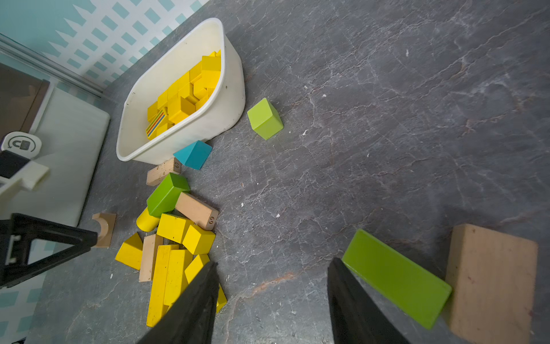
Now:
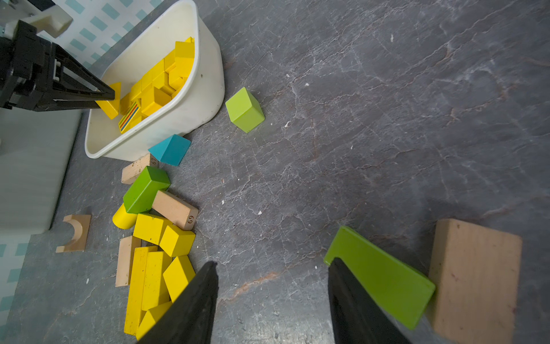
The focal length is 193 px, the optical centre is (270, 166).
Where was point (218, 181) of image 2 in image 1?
[238, 185]
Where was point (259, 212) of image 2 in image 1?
[278, 215]
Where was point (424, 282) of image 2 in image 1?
[441, 284]
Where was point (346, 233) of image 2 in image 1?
[363, 236]
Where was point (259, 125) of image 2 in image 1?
[278, 132]
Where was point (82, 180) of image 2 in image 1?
[108, 181]
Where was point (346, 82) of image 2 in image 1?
[362, 93]
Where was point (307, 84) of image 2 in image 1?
[324, 95]
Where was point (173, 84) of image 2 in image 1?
[197, 94]
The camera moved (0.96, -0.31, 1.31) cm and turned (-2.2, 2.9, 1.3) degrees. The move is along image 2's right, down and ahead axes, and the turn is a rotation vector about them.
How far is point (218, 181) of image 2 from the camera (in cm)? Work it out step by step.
Same point in image 1: (238, 185)
Lens distortion: small
Without the rotation = (238, 185) rotated by (2.2, -2.9, -1.3) degrees = (228, 179)
Disparity in x = 228 − 218 = 10 px
Pixels from centre = 228 − 270 = -42 px
Depth = (focal length × move right − pixels from centre × move ahead) ÷ disparity = (193 × 0.96 − (-42) × 1.31) ÷ 10 = (185.28 − (-55.02)) ÷ 10 = 240.3 ÷ 10 = 24.0 cm
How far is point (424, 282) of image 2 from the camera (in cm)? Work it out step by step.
Same point in image 1: (441, 284)
Lens distortion: small, but non-square pixels can throw off triangulation
Depth ≈ 11.3 cm
